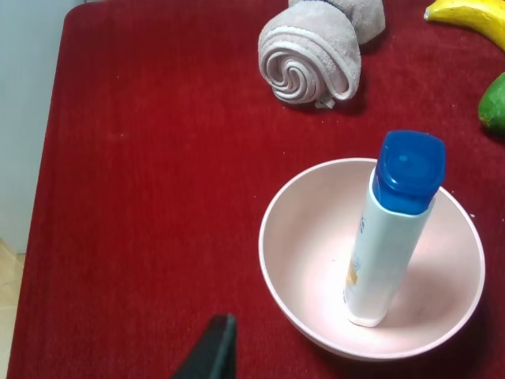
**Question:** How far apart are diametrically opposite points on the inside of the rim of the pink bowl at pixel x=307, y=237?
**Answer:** 14 centimeters

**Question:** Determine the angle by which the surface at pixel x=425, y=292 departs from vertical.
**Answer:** 50°

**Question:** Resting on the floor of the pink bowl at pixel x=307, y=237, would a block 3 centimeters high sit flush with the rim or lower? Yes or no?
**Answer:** yes

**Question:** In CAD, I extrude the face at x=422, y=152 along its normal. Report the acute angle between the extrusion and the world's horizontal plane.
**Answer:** 88°

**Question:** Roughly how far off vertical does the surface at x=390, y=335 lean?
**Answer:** 52°

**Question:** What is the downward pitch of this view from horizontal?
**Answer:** 56°

